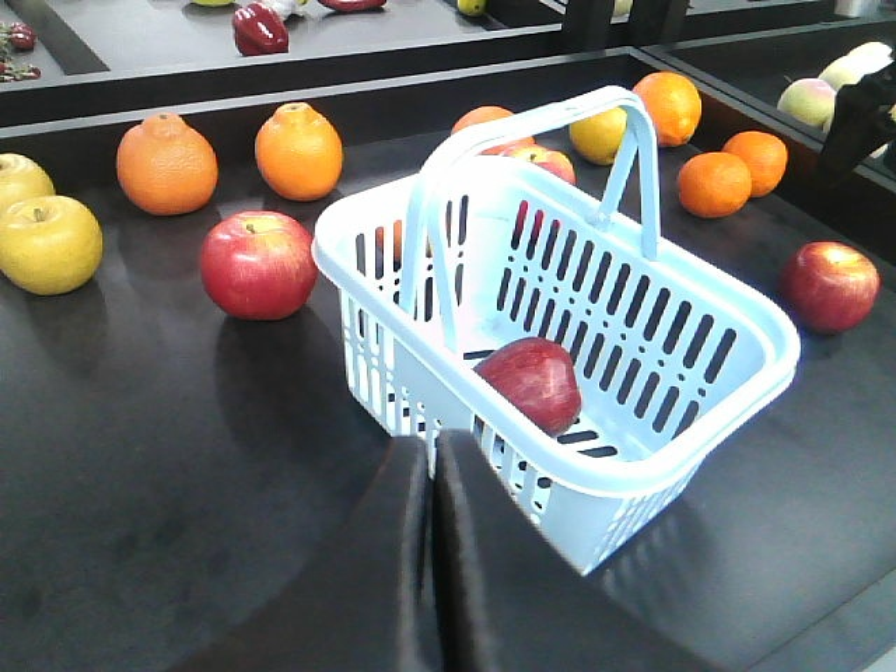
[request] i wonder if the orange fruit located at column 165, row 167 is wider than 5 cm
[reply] Yes
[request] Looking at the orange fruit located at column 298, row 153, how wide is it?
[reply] 9.5 cm
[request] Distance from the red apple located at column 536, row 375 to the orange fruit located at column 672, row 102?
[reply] 54.8 cm
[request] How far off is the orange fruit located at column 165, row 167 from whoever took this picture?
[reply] 65.9 cm
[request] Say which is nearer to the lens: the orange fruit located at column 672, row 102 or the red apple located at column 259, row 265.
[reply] The red apple
